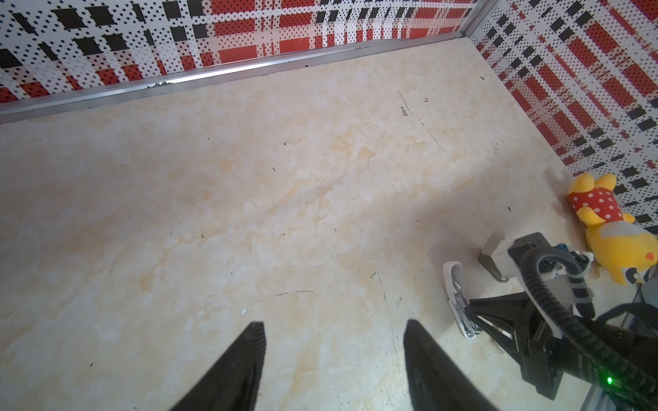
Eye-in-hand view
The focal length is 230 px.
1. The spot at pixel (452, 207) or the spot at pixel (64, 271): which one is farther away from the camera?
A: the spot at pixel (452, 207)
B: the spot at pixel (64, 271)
A: the spot at pixel (452, 207)
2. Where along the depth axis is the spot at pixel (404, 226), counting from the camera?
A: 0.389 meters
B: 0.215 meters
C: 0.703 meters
A: 0.389 meters
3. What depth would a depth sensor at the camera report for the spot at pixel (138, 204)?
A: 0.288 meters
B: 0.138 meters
A: 0.288 meters
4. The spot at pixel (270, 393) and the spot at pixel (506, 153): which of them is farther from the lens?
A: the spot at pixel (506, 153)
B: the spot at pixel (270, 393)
A: the spot at pixel (506, 153)
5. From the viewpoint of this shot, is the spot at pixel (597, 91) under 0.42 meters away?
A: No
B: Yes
A: No
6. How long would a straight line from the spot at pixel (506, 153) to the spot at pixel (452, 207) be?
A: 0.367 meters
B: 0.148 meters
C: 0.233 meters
C: 0.233 meters
